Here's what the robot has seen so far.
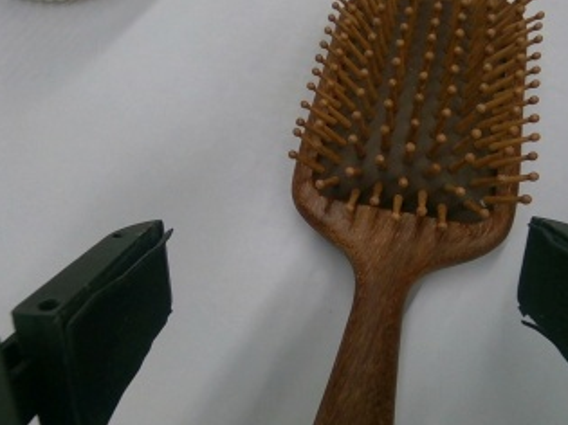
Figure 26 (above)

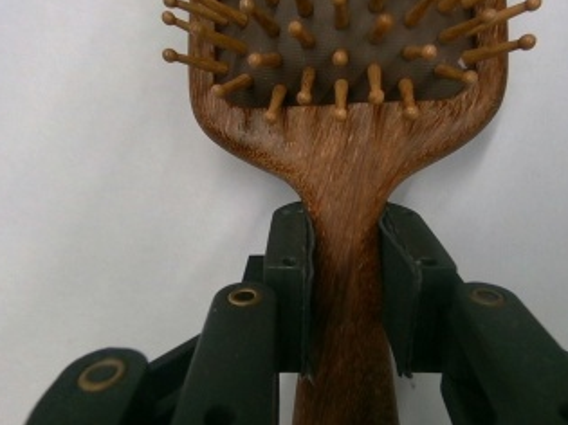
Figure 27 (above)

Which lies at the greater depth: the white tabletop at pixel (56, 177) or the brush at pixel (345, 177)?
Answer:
The white tabletop lies farther out.
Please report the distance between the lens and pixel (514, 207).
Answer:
Depth: 0.106 m.
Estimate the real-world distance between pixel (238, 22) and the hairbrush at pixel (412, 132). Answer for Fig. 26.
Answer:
Best guess: 0.124 m.
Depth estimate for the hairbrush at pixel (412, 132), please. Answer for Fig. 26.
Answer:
It's 0.135 m away.
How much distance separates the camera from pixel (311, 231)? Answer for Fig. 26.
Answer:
0.158 m or so.
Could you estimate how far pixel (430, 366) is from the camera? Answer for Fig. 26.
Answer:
About 0.133 m from the camera.
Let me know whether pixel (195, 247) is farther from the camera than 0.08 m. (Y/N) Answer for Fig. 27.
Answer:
Y
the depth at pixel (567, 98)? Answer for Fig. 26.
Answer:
I'd estimate 0.163 m.
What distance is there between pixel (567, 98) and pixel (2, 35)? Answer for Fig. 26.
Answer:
Straight line: 0.296 m.
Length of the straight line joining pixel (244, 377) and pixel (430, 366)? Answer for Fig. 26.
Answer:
Roughly 0.066 m.
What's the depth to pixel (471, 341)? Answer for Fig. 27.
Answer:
0.054 m, roughly.
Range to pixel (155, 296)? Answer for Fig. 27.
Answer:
Somewhere near 0.120 m.
